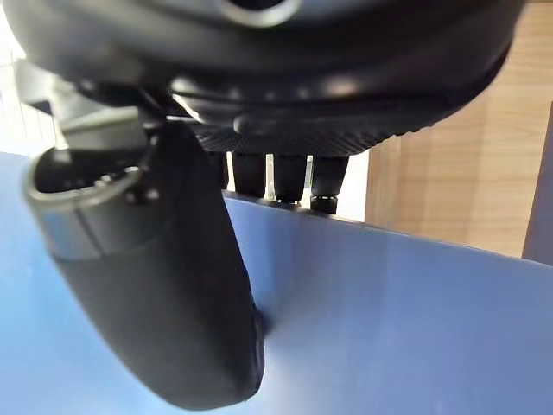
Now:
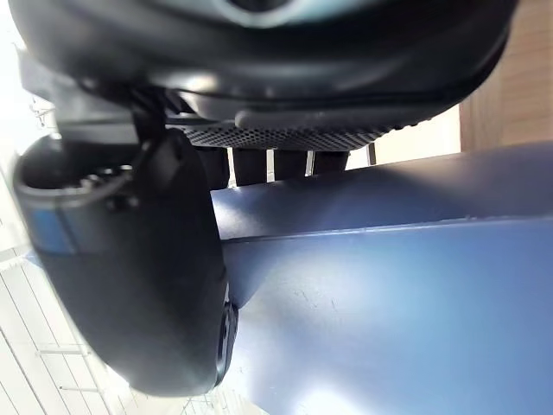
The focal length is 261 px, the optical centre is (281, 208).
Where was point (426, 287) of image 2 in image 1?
[283, 350]
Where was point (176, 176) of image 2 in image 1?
on the gripper
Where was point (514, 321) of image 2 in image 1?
[333, 376]
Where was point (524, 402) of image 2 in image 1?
out of view
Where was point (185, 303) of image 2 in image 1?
on the gripper
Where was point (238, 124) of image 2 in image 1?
on the gripper
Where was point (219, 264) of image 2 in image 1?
on the gripper
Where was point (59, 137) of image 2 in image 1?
on the gripper
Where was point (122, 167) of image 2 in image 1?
on the gripper
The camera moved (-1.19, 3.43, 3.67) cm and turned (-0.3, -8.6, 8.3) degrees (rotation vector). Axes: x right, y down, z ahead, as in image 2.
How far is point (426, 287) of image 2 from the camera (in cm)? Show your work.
Match in image 1: (283, 350)
Lens distortion: small
Without the rotation = (283, 350) rotated by (0.3, 8.6, -8.3) degrees = (343, 346)
Shift in x = 343 - 426 = -83 px
Pixels from centre = 343 - 281 = 62 px
Depth = (focal length · move right - pixels from centre · move ahead) / shift = (261 · (-1.19) - 62 · 3.67) / (-83) = (-310.59 - 227.54) / (-83) = -538.13 / (-83) = 6.5 cm
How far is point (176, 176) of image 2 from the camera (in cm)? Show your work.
Match in image 1: it moves with the camera, so can't triangulate
Estimated depth ≈ 5.2 cm
